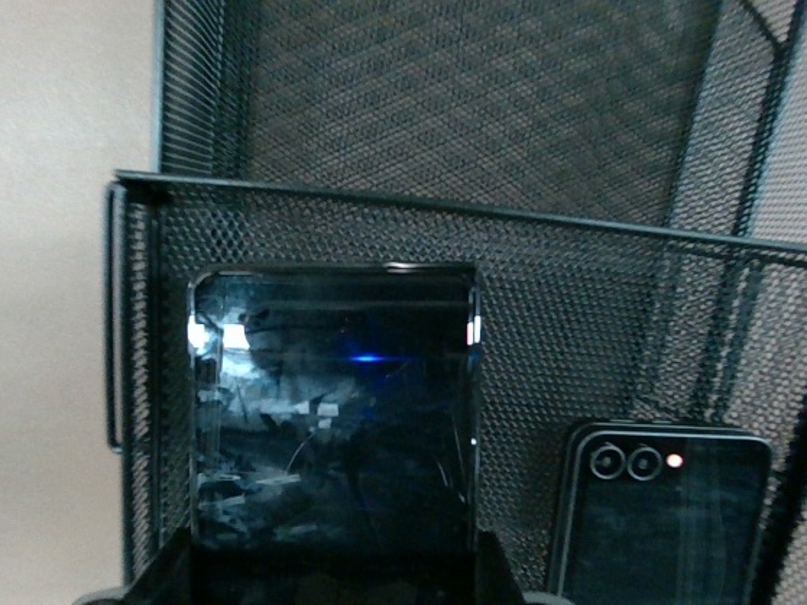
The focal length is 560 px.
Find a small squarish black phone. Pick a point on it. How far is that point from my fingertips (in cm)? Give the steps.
Where the fingertips would meet: at (340, 553), depth ~ 16.4 cm
Small squarish black phone: at (660, 529), depth ~ 20.3 cm
Forward = object depth - fingertip depth = 20.3 - 16.4 = 3.9 cm
Right of the fingertips ~ 11.4 cm
Down from the fingertips ~ 0.6 cm
Distance = sqrt(forward**2 + right**2 + down**2) = sqrt(3.9**2 + 11.4**2 + 0.6**2) = 12.1 cm
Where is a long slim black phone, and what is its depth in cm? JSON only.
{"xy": [331, 397], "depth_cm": 14.5}
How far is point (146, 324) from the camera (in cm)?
18.4
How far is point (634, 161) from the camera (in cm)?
30.7
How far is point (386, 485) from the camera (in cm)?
14.5
